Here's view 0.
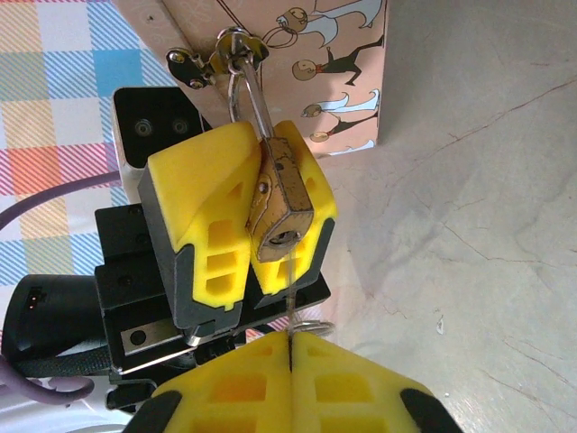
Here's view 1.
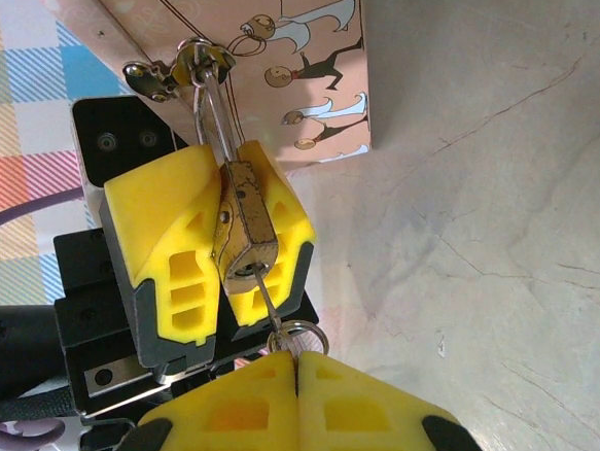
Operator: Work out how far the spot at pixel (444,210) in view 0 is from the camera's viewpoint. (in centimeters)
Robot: 16.4
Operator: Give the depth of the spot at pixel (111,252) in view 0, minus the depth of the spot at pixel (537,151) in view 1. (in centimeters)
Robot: 3.1
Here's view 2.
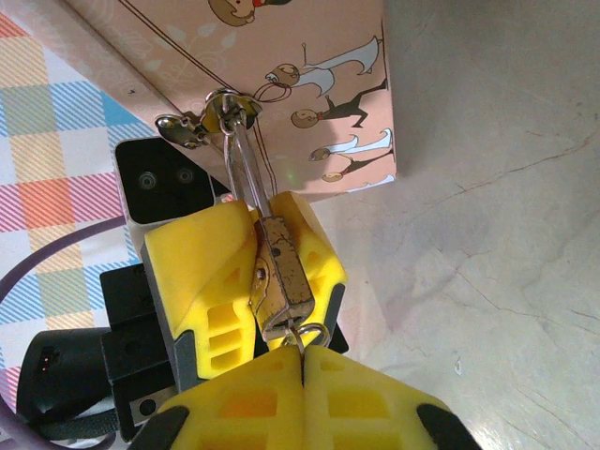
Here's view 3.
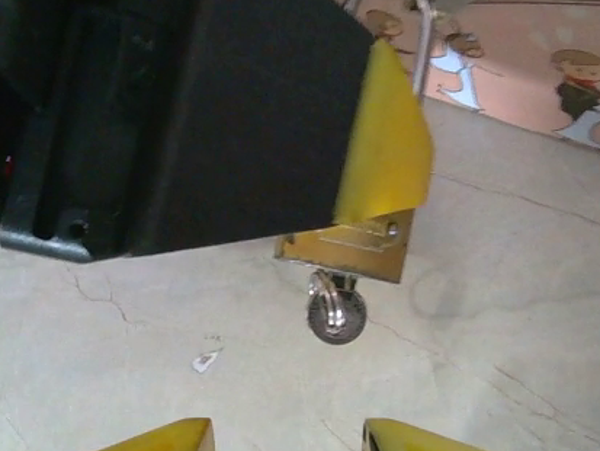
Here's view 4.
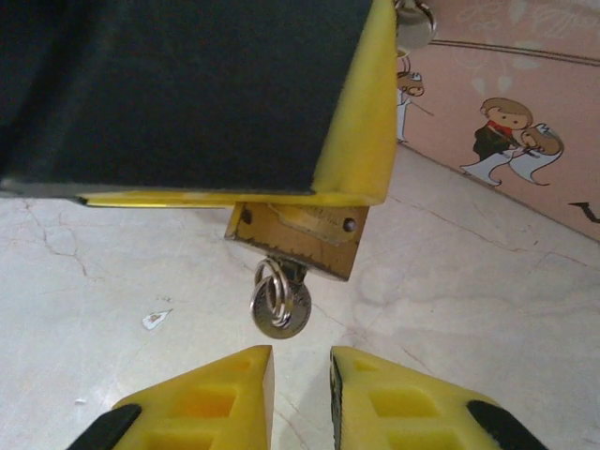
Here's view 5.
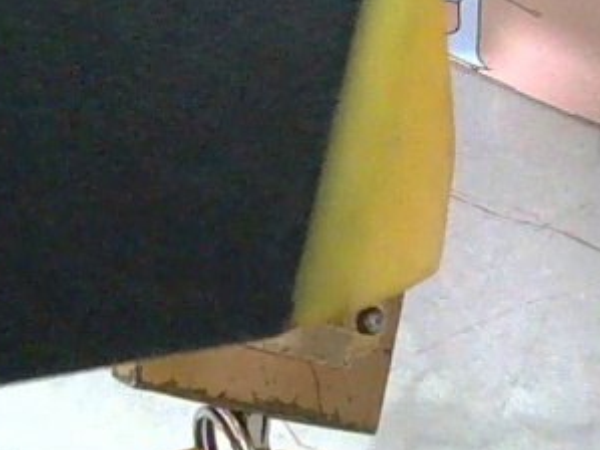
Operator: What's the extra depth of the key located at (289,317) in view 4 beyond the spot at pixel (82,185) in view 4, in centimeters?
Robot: 4.6
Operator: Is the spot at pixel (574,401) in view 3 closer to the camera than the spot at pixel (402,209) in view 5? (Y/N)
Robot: N
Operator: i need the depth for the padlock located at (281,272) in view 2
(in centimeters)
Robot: 9.2
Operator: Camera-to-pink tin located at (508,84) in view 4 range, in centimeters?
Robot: 9.7
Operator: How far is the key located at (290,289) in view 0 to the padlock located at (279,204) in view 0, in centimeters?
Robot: 5.9
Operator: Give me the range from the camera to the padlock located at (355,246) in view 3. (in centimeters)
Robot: 12.8
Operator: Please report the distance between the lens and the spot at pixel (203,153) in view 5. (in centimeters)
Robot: 5.0
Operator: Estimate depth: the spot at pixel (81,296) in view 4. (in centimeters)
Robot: 14.3
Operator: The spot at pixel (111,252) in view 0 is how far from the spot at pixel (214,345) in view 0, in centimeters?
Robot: 6.9
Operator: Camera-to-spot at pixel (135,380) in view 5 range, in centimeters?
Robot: 7.4
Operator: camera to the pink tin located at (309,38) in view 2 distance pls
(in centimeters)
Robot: 10.2
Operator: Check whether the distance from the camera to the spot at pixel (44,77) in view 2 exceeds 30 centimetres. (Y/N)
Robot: Y
